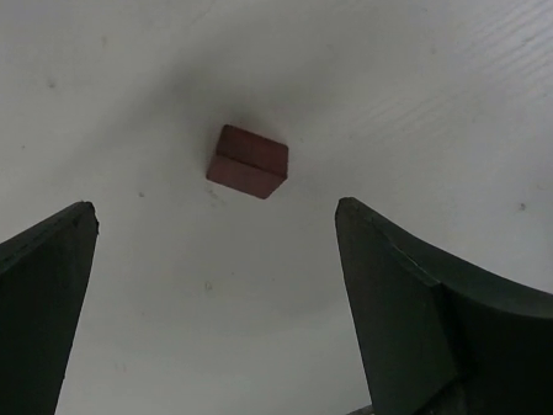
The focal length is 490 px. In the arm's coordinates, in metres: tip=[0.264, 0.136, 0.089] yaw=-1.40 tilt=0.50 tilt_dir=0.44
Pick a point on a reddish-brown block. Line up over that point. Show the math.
Reddish-brown block: pixel (248, 161)
Going straight down, the gripper lands at: (237, 148)
Error right in the picture ≈ 0.004 m
Error up in the picture ≈ -0.005 m
Picture right, in the arm's axes = (cos(yaw), sin(yaw)) = (cos(-1.40), sin(-1.40)) = (0.170, -0.985)
Picture up, in the arm's axes = (-sin(yaw), cos(yaw)) = (0.985, 0.170)
Move = error right * picture right + error up * picture up = 0.004 * (0.170, -0.985) + (-0.005) * (0.985, 0.170) = (-0.004, -0.005) m
Target = tip + move = (0.264, 0.136) + (-0.004, -0.005) = (0.260, 0.131) m
Length of the move = sqrt((-0.004)^2 + (-0.005)^2) = 0.006 m
Lined up already (within 0.02 m)? 0.006 < 0.02, so yes
